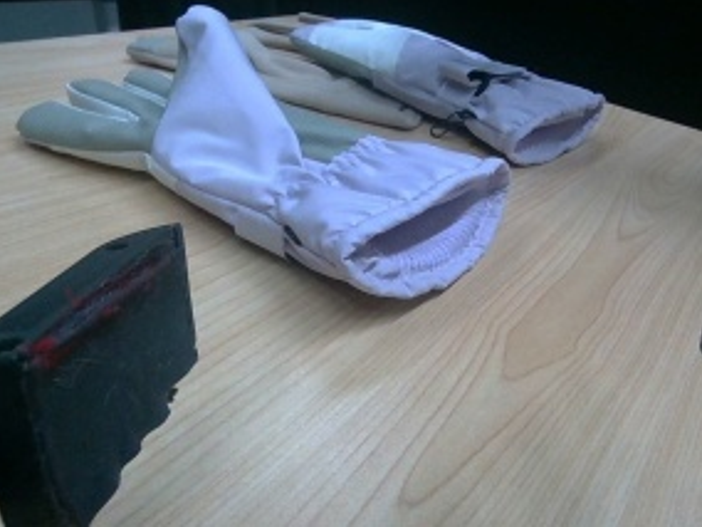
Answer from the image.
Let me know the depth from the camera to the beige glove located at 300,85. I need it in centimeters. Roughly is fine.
39 cm

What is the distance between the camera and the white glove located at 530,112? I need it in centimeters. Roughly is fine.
33 cm

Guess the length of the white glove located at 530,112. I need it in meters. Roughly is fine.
0.24 m

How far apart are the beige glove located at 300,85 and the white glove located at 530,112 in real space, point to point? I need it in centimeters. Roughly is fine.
17 cm

